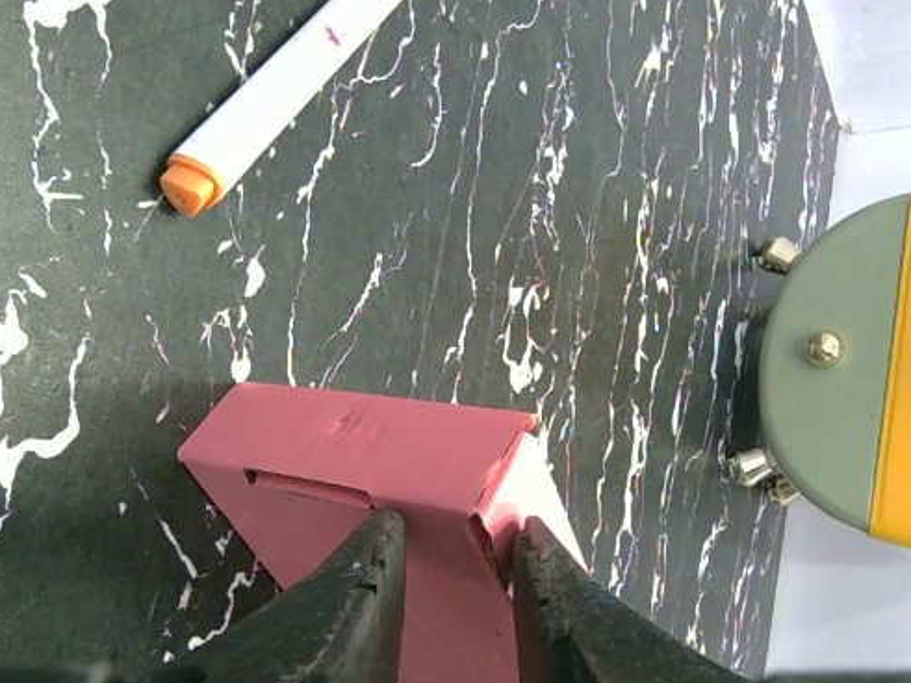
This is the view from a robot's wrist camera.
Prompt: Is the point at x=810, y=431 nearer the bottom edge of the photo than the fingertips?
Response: no

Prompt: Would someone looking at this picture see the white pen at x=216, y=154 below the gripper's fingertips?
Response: no

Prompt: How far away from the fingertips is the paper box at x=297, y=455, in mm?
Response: 36

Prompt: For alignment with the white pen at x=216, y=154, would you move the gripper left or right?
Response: left

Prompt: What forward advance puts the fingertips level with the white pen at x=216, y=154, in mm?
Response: 71

